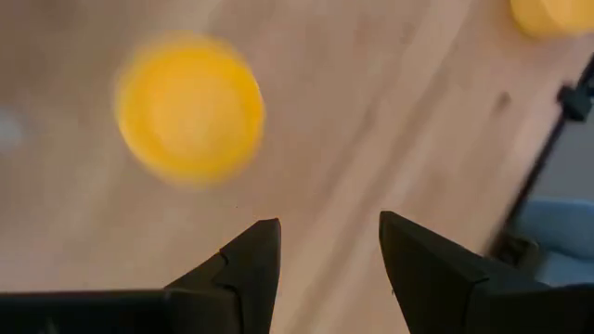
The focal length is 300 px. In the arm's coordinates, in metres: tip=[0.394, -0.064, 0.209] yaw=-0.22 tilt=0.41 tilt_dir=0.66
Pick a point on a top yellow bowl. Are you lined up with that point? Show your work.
Top yellow bowl: at (188, 100)
Spot straight below the gripper: (254, 182)
Gap right in the image ≈ -0.064 m
Gap up in the image ≈ 0.082 m
Image right, in the arm's axes = (cos(yaw), sin(yaw)) = (cos(-0.22), sin(-0.22)) = (0.976, -0.218)
Image up, in the arm's axes = (-sin(yaw), cos(yaw)) = (0.218, 0.976)
Move = gap right × image right + gap up × image up = -0.064 × (0.976, -0.218) + 0.082 × (0.218, 0.976) = (-0.045, 0.094) m
New position = tip + move = (0.394, -0.064) + (-0.045, 0.094) = (0.349, 0.030) m
Distance to move = √((-0.045)² + 0.094²) = 0.104 m
Lined up (within 0.02 m)? 0.104 ≥ 0.02, so no
